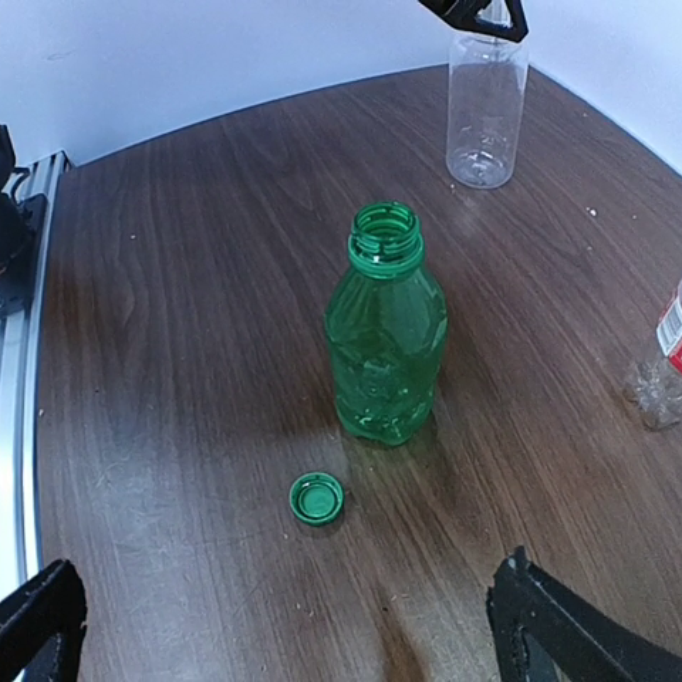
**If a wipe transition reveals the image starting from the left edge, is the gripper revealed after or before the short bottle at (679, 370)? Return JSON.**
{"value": "before"}

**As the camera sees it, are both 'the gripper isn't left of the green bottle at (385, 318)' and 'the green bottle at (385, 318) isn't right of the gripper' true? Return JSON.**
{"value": "no"}

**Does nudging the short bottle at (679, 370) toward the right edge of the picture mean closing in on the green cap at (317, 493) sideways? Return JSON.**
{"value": "no"}

